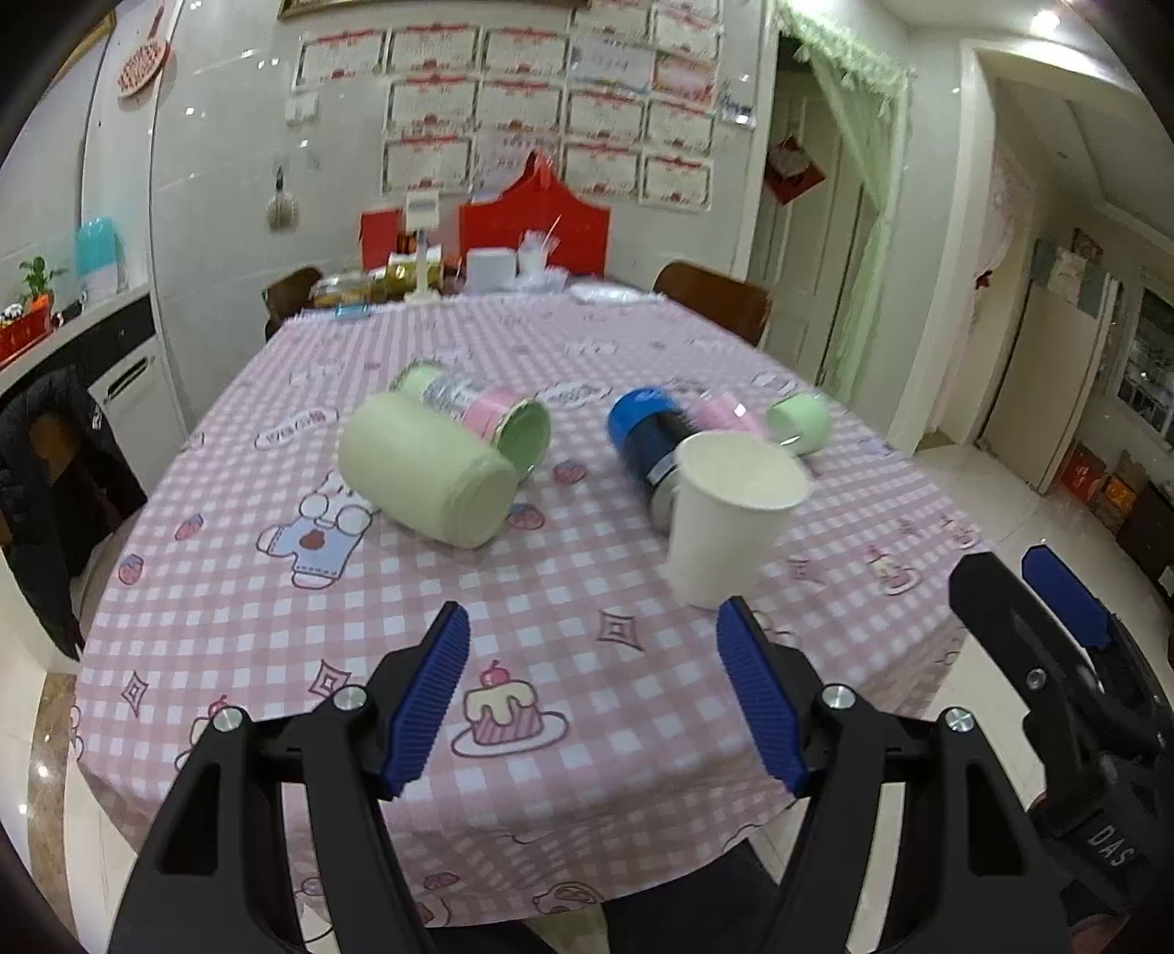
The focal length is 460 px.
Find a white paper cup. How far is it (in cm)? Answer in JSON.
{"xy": [739, 485], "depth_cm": 21.8}
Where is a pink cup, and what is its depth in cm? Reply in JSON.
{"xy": [719, 409], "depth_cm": 36.2}
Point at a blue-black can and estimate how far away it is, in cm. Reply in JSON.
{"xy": [646, 422], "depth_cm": 32.2}
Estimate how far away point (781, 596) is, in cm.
27.1
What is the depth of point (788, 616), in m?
0.257
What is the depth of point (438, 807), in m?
0.150
